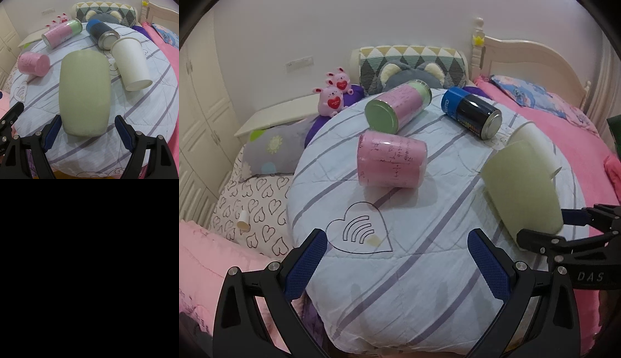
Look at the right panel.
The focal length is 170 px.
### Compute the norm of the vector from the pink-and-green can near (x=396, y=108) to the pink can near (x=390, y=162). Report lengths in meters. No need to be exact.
0.11 meters

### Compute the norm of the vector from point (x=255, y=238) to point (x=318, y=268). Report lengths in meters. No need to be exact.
0.73 meters

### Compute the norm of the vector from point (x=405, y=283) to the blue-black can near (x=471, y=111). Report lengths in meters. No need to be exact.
0.27 meters

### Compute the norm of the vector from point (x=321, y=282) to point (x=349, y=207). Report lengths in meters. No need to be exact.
0.09 meters

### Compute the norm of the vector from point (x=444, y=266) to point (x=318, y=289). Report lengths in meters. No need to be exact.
0.12 meters

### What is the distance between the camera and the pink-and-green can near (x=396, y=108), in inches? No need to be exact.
9 inches

